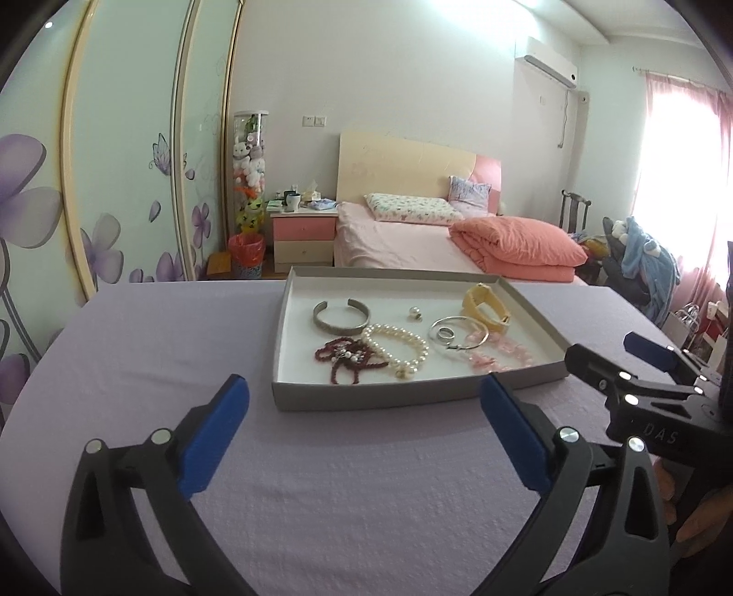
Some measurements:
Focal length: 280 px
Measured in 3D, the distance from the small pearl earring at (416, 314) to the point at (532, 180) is 292.3 cm.
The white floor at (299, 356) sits 27.1 cm from the camera.
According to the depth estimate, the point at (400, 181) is 209.3 cm from the camera.
